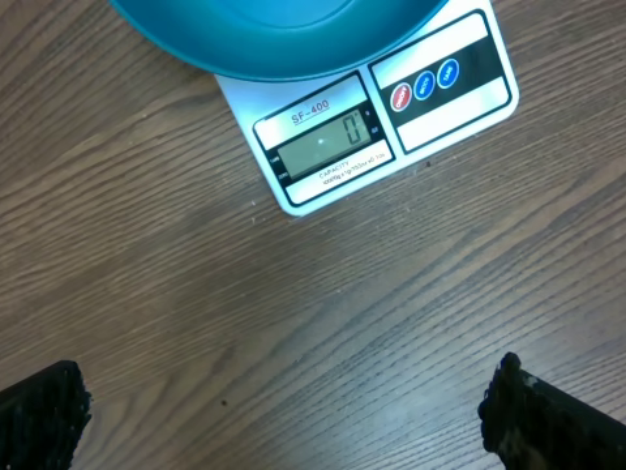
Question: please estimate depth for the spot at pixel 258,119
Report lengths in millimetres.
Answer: 243

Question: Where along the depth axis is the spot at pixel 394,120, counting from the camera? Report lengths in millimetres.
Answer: 247

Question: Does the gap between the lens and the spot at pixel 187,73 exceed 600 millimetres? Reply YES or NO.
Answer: NO

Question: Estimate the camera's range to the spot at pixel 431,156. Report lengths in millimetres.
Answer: 268

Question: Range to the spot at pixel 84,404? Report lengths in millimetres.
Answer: 94

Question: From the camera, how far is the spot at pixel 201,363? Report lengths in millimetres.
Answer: 291

